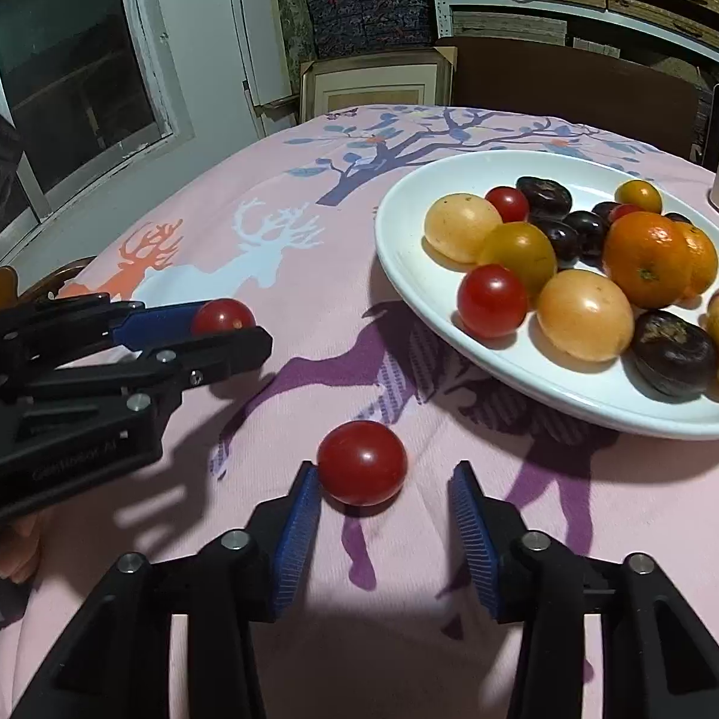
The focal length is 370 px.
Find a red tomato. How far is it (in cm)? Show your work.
Location: (363, 465)
Endpoints: (317, 469), (406, 457)
Span in the image = sqrt((406 - 317)**2 + (469 - 457)**2) = 90 px
True span ~ 3.0 cm
Depth = focal length * true span / span in the image = 370 * 3.0 / 90 = 12.3 cm
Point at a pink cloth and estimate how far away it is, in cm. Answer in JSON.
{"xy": [386, 651], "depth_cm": 9.5}
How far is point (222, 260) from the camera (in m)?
0.236
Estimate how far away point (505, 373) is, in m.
0.112
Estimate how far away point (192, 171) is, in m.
1.045
